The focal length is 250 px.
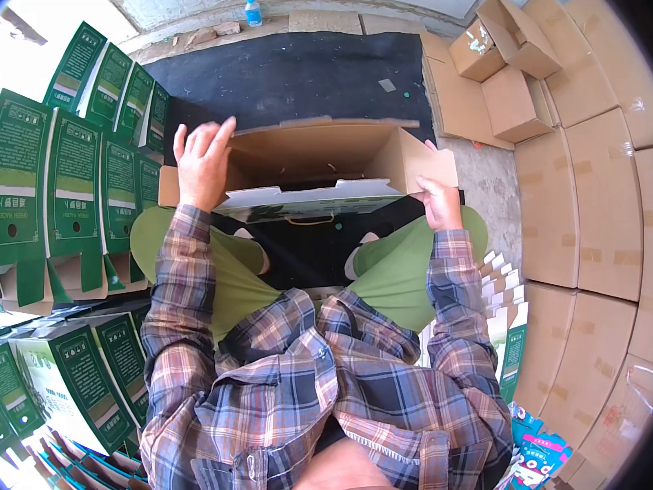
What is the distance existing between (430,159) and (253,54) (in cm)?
79.6

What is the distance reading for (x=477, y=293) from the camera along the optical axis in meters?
0.336

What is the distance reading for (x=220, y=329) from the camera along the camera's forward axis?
0.400 metres

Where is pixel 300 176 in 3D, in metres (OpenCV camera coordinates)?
(-0.073, -0.198, 0.706)

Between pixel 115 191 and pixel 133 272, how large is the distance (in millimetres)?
178

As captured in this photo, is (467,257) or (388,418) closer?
(388,418)

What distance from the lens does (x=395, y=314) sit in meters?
0.452

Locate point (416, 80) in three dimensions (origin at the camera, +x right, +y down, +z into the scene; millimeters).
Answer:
(370, -642, 785)

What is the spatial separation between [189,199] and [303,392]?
11.31 inches

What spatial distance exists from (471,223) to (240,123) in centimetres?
76.9

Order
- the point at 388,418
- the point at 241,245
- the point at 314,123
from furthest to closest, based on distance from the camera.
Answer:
the point at 241,245 > the point at 314,123 > the point at 388,418

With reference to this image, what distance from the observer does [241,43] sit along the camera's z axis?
715 mm

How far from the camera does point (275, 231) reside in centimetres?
75.5

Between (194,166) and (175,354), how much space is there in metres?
0.246

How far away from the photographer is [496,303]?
2.468ft

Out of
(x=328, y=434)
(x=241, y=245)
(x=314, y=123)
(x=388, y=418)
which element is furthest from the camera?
(x=241, y=245)

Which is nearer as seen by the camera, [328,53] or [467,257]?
[467,257]

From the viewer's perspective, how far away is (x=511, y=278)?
2.558 feet

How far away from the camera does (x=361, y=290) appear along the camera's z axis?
471 millimetres

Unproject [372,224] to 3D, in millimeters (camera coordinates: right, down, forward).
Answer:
(144, -63, 769)

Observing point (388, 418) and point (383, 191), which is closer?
point (388, 418)

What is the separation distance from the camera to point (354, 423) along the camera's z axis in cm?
16.2

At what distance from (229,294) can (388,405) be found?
315 mm
